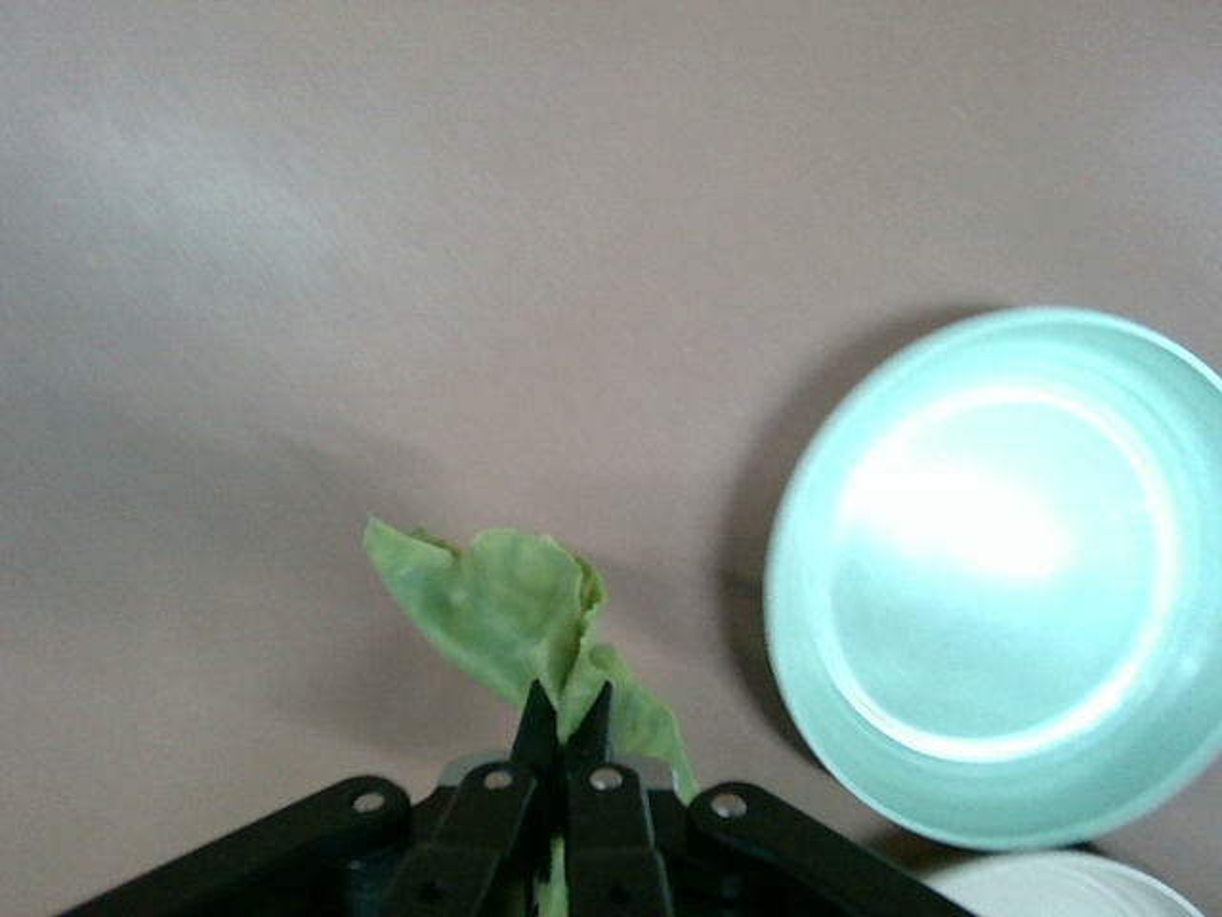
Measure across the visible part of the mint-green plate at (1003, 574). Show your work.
Physical size ≈ 19.7 cm
Edge pixels: (992, 314), (992, 849)
Size in pixels = 849 - 314 = 535 px
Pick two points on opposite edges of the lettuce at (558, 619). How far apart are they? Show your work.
Physical size ≈ 3.3 cm
Edge pixels: (502, 697), (595, 569)
Size in pixels = sqrt((595 - 502)^2 + (697 - 569)^2) = 158 px
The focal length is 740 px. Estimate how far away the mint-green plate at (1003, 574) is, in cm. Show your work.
Distance from the camera = focal length * physical size / size in pixels = 740 * 19.7 / 535 = 27.2 cm
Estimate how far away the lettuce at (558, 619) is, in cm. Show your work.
Distance from the camera = focal length * physical size / size in pixels = 740 * 3.3 / 158 = 15.5 cm
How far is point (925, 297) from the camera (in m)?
0.277
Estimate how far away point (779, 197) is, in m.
0.268
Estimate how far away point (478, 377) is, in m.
0.266
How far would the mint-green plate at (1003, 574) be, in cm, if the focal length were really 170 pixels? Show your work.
Distance from the camera = focal length * physical size / size in pixels = 170 * 19.7 / 535 = 6.3 cm
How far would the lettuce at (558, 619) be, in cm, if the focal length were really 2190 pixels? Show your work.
Distance from the camera = focal length * physical size / size in pixels = 2190 * 3.3 / 158 = 45.7 cm
